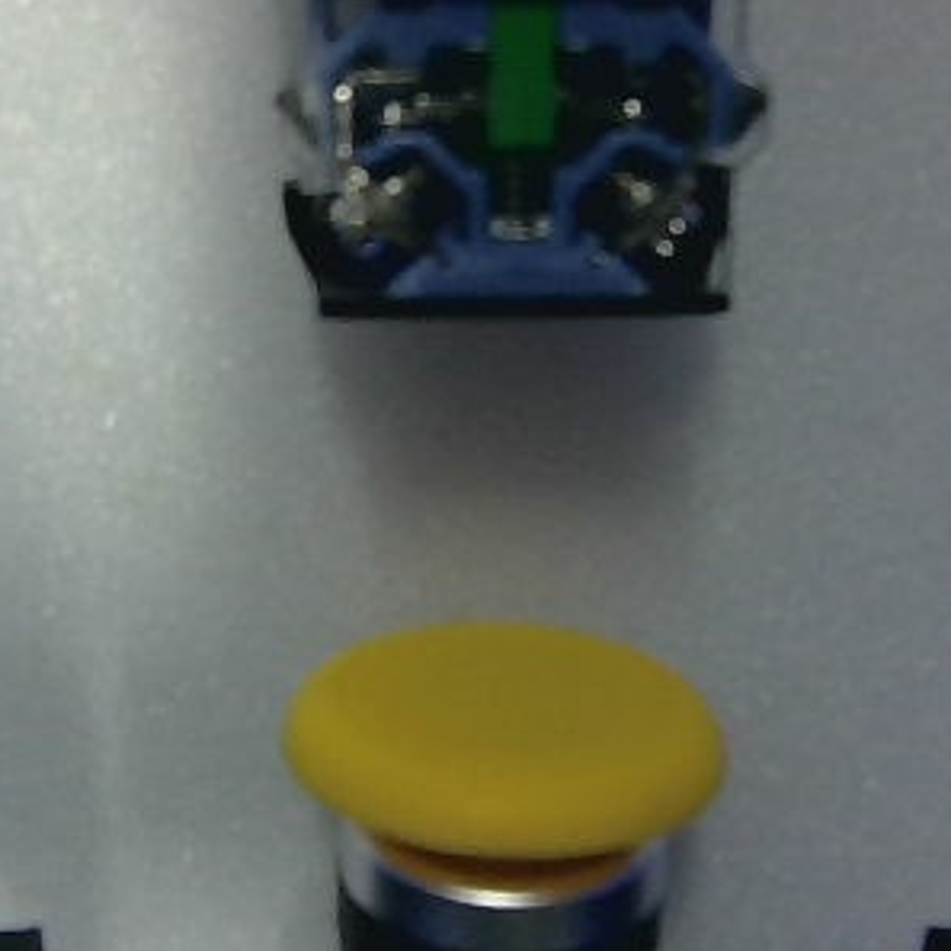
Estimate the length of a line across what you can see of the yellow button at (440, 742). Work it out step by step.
Actual size ~ 4.0 cm
Endpoints: (286, 742), (722, 742)
Apparent size = 722 - 286 = 436 px
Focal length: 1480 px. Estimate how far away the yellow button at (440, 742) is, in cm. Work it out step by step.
Distance from the camera = focal length * actual size / apparent size = 1480 * 4.0 / 436 = 13.6 cm
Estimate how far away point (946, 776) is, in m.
0.156
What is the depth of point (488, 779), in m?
0.125
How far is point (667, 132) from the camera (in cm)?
11.2
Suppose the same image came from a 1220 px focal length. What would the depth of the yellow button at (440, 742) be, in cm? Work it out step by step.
Distance from the camera = focal length * actual size / apparent size = 1220 * 4.0 / 436 = 11.2 cm
